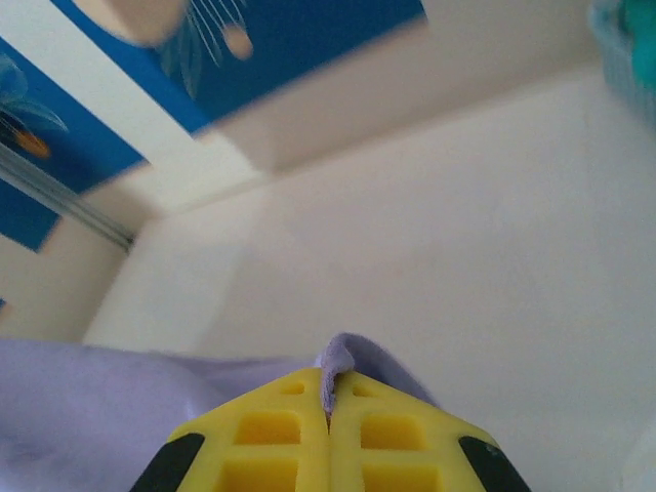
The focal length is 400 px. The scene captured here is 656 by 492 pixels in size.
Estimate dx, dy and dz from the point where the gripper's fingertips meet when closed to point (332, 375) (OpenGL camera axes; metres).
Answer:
(0.000, 0.007, 0.011)

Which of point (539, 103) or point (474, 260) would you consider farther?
point (539, 103)

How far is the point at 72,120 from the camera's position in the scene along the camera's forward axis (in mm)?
688

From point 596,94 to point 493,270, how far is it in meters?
0.234

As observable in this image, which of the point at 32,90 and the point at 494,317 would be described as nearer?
the point at 494,317

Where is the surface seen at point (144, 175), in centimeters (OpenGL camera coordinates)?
(-35.3, 13.6, -77.8)

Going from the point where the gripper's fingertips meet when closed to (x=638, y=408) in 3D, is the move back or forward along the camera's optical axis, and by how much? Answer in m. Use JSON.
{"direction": "forward", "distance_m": 0.174}

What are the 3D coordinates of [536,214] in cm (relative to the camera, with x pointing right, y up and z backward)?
(20.5, 3.0, -39.0)

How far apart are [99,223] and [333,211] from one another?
2.055 ft

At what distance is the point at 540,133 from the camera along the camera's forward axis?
0.443 meters

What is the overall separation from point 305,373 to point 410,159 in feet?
1.597

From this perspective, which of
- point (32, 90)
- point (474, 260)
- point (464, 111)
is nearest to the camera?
point (474, 260)

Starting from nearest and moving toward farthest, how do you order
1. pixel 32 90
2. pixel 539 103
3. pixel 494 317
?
pixel 494 317
pixel 539 103
pixel 32 90

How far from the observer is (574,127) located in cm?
42.2

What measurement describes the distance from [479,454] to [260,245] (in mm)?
572

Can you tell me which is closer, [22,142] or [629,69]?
[629,69]

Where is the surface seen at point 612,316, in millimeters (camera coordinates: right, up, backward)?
(220, -54, -306)

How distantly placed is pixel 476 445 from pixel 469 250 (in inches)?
14.56

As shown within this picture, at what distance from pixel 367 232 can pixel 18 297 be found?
2.307 feet

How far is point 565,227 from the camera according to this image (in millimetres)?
367

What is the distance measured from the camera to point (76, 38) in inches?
21.96

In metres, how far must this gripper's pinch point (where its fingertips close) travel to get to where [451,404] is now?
0.280

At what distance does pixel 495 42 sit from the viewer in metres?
0.471

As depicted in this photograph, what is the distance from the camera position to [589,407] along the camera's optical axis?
0.925 ft

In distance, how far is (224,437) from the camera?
6.4 cm

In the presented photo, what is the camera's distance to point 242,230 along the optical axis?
673 mm

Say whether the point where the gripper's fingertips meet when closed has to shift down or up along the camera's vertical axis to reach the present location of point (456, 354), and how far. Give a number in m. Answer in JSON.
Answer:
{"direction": "down", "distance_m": 0.062}
